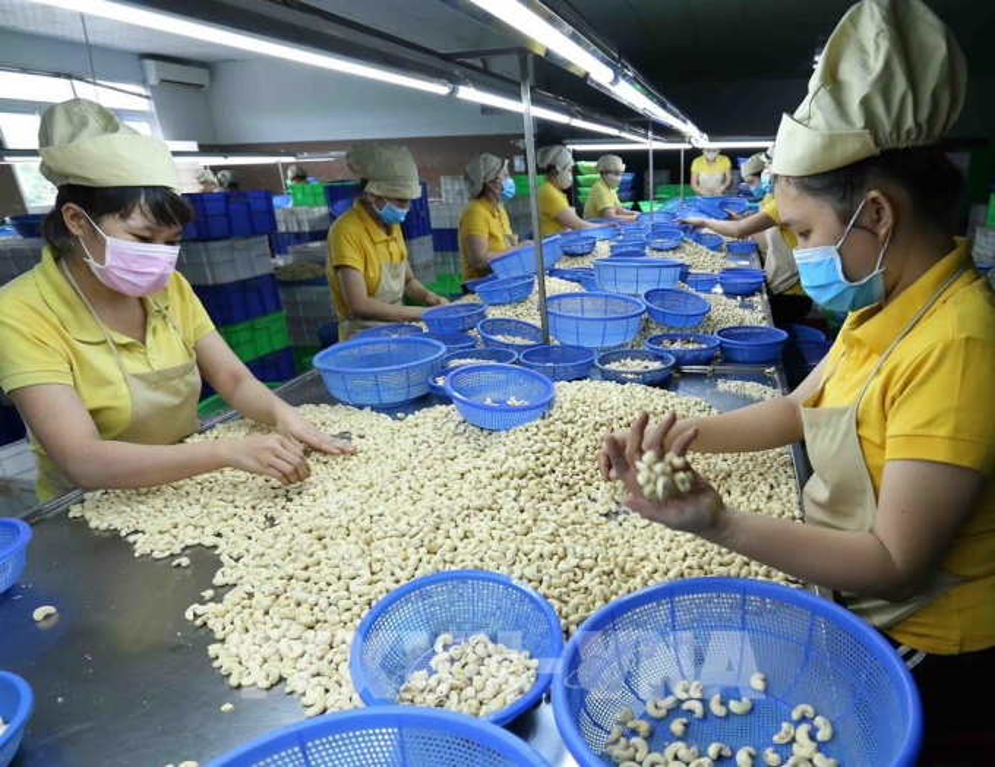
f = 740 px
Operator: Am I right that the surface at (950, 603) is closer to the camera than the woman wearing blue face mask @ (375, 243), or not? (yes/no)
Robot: Yes.
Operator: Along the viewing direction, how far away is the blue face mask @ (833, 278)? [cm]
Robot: 94.8 centimeters.
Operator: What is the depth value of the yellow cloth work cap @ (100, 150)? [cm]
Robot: 119.2 centimeters.
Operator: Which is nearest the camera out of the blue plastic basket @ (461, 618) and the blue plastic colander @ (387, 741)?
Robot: The blue plastic colander.
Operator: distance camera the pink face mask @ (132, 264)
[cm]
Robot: 126.6 centimeters.
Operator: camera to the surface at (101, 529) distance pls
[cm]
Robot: 116.9 centimeters.
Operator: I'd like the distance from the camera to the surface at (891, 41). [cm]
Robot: 86.1 centimeters.
